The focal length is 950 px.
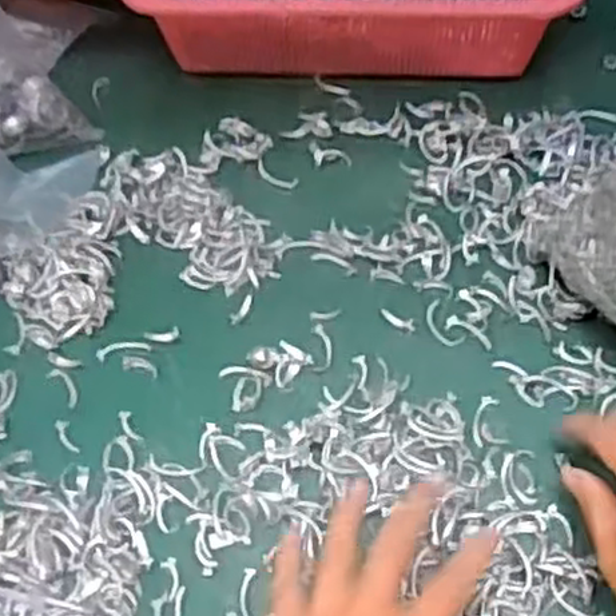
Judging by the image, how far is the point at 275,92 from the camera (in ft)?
2.17

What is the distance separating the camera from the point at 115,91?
0.66 meters

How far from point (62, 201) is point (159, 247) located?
76 millimetres

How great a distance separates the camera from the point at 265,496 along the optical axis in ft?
1.54

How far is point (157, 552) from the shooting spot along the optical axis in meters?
0.45

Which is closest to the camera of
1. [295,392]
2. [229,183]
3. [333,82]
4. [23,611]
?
[23,611]

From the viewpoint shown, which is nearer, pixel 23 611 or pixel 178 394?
pixel 23 611

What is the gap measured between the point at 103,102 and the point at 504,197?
0.28 metres

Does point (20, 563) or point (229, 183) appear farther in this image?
point (229, 183)

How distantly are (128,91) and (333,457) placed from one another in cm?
32.7

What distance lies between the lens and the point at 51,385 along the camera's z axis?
517 mm

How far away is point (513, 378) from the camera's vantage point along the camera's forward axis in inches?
19.88

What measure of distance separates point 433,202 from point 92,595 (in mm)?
304

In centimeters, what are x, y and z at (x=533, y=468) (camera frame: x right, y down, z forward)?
(11.3, 8.0, 47.3)

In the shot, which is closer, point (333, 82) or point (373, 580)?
point (373, 580)

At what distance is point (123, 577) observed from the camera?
0.45 metres

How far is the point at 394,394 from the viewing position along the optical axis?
19.79 inches

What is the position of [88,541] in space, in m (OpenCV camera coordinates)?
(-0.105, 0.112, 0.454)

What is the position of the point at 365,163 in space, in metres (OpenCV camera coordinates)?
(0.037, -0.093, 0.611)

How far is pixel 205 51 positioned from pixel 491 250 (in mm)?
243

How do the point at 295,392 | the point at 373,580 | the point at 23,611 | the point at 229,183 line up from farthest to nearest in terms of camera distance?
1. the point at 229,183
2. the point at 295,392
3. the point at 23,611
4. the point at 373,580

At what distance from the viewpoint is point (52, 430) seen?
1.638 feet

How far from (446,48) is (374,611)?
41.2 centimetres
